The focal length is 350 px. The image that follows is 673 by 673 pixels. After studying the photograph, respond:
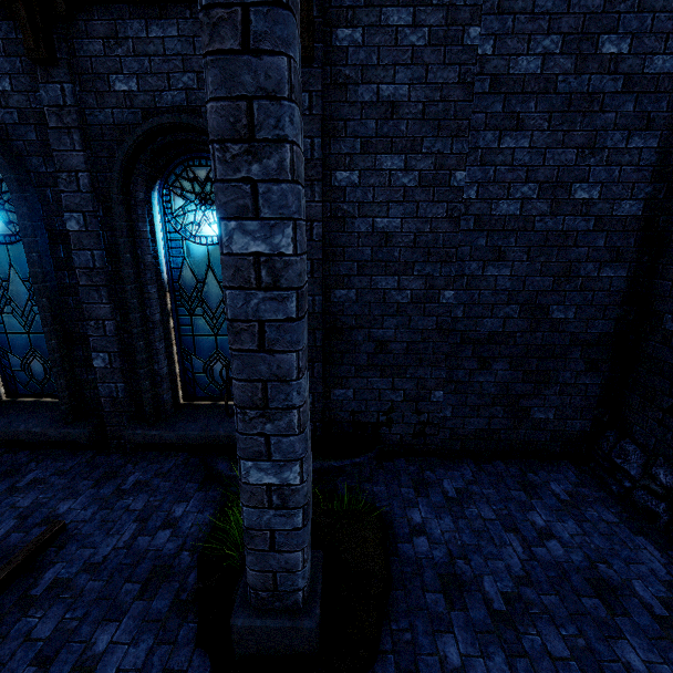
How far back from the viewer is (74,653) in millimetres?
2934

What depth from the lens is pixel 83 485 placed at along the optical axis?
4.90 m

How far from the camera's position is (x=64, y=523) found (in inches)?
163

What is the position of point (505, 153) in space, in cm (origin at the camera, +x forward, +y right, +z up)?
(441, 208, 226)

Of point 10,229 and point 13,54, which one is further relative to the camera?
point 10,229

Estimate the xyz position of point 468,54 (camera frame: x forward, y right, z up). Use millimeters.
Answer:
(4131, 1528, 3253)

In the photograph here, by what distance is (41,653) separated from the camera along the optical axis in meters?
2.93

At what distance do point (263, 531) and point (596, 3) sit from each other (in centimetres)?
632

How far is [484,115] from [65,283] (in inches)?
234

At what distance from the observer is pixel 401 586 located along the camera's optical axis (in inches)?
140

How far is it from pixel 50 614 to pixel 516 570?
4.58 m

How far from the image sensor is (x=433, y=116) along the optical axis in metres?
4.31

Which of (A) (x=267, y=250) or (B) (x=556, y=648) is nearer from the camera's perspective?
(A) (x=267, y=250)

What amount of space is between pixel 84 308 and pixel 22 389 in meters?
2.28

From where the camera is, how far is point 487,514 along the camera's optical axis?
14.8ft

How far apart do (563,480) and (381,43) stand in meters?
6.20

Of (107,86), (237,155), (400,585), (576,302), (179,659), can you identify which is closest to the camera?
(237,155)

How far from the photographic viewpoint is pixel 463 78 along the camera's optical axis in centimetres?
420

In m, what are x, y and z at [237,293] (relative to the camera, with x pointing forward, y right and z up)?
(2.12, -0.59, 0.25)

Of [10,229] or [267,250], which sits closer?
[267,250]

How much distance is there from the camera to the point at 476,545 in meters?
4.05

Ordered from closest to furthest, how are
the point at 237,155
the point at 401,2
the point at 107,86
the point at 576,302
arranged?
the point at 237,155 < the point at 401,2 < the point at 107,86 < the point at 576,302

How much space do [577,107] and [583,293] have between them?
7.48 feet
